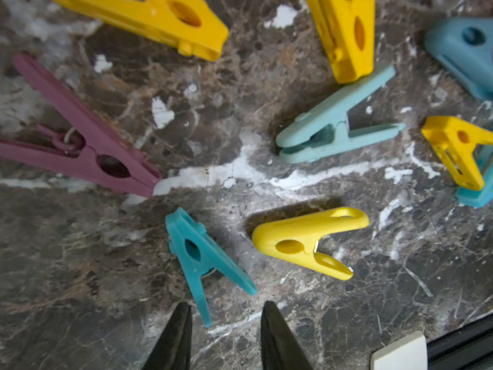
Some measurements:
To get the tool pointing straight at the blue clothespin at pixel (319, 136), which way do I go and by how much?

Right: 4 cm / up: 6 cm.

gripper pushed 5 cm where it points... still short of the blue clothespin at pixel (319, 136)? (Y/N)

N.

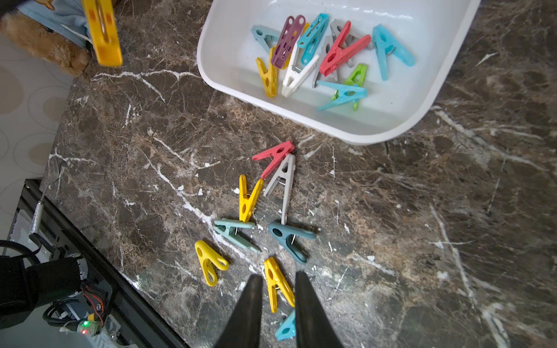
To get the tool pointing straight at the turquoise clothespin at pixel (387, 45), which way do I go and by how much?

Right: 11 cm / up: 11 cm.

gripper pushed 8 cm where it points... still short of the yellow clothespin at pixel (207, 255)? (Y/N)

Y.

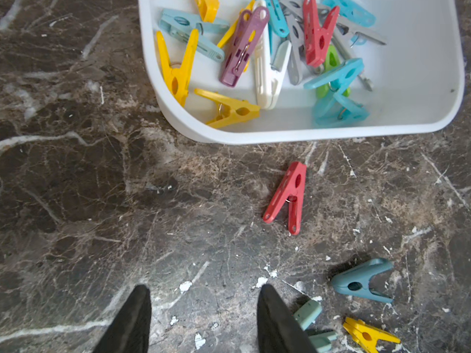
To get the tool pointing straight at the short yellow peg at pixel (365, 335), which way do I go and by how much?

Right: 14 cm / down: 14 cm.

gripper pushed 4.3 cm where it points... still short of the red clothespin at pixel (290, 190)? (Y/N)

Y.

